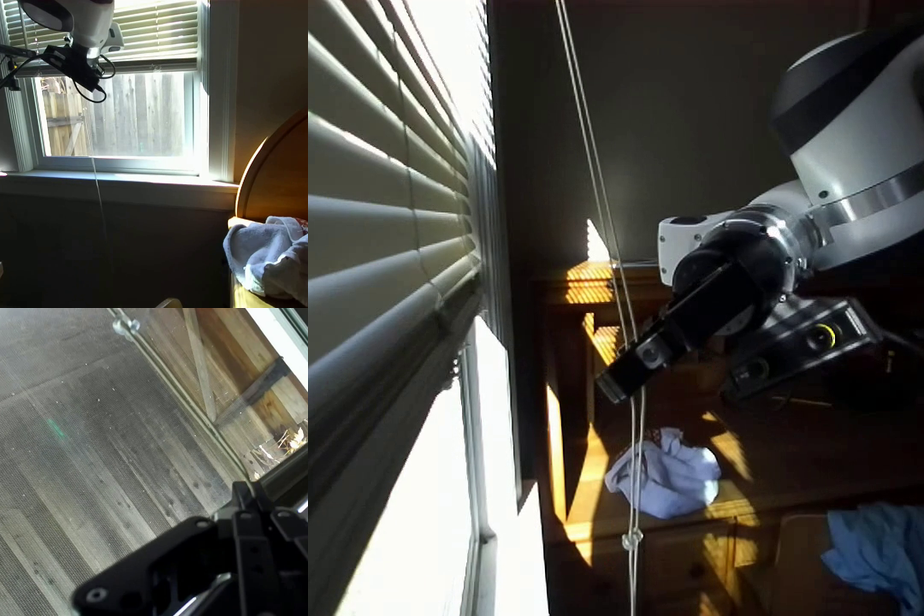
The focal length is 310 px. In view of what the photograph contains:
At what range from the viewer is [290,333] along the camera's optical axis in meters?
0.453

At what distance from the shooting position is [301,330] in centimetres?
41.7

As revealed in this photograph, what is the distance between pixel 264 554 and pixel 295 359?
49.2 cm

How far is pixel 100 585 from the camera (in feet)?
0.298

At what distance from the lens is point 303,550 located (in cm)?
9.2

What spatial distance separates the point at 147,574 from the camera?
94 mm

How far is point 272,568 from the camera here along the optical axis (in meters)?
0.085

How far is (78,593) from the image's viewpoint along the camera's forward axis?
88 millimetres

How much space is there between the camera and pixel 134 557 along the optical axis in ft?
0.336

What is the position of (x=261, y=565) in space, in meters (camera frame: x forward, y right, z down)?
(0.087, 0.031, 0.030)

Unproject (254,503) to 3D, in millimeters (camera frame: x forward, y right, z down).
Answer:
(137, 45, 19)

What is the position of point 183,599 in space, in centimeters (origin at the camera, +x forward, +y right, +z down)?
(11.1, 1.1, 4.9)

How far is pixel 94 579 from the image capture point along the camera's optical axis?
0.094 m
